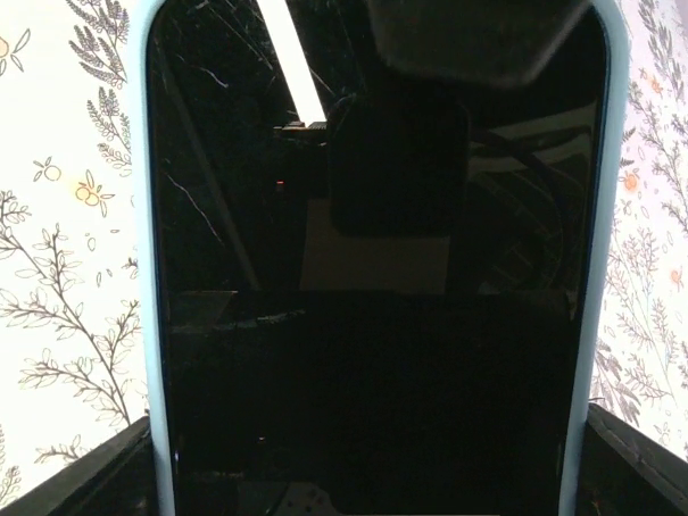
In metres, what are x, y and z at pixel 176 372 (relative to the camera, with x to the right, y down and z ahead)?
(-0.030, 0.020, 0.087)

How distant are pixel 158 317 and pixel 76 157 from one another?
14.1 centimetres

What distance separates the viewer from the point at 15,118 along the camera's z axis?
0.616 feet

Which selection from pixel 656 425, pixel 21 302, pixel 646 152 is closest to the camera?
pixel 21 302

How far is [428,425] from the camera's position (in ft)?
0.287

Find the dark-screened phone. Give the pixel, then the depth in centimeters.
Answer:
(373, 330), 8.5 centimeters

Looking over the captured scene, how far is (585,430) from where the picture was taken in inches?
3.19

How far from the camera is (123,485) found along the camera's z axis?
0.250ft

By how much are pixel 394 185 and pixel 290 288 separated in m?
0.025

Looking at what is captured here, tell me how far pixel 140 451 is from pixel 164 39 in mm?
66

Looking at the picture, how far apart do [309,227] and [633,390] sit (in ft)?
1.031

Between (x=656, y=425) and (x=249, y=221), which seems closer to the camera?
(x=249, y=221)

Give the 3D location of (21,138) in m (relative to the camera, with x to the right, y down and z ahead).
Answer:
(-0.122, -0.045, 0.187)

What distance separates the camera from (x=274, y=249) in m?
0.084

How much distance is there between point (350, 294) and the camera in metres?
0.084

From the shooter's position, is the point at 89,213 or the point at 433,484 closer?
the point at 433,484

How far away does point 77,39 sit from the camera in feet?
0.661

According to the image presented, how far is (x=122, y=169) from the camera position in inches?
7.90

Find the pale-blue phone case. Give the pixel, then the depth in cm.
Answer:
(152, 274), 8.4 cm
